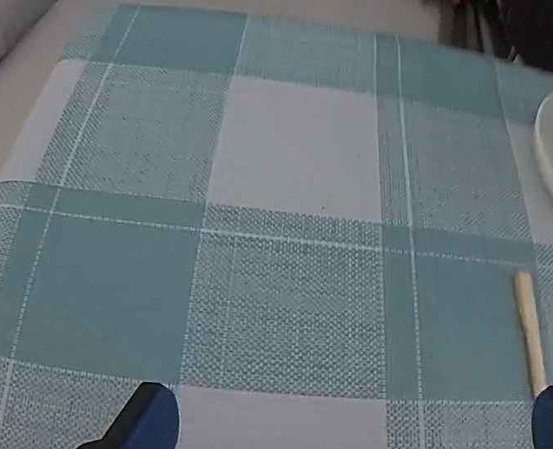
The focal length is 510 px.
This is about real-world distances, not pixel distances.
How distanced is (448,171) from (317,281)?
0.086m

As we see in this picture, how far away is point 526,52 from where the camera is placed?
50.1 centimetres

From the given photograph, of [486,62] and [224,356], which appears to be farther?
[486,62]

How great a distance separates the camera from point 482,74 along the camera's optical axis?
264mm

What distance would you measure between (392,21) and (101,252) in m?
0.935

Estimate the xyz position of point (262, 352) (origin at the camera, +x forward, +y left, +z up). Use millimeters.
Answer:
(172, 5, -44)

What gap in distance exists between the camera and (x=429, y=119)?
0.239 m

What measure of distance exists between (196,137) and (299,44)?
0.270 ft

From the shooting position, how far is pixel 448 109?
0.245 meters

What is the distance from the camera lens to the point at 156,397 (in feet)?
0.335

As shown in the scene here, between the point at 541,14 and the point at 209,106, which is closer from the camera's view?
the point at 209,106

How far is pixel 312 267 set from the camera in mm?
191

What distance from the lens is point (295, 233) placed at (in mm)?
198

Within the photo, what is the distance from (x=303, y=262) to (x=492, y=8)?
98.6 centimetres

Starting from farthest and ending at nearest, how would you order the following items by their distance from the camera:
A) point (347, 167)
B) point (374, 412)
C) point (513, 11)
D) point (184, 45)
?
point (513, 11) → point (184, 45) → point (347, 167) → point (374, 412)

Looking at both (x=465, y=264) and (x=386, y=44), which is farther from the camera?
(x=386, y=44)

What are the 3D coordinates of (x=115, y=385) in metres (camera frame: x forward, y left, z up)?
(0.160, 0.056, -0.053)

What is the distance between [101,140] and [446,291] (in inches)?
6.26

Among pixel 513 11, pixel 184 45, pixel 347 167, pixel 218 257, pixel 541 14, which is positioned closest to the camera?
pixel 218 257

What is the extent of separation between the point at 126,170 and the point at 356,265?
0.334 ft

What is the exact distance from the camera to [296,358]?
172mm

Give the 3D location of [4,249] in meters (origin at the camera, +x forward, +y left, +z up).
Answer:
(0.181, 0.109, -0.008)

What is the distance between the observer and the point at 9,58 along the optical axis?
2.735 feet
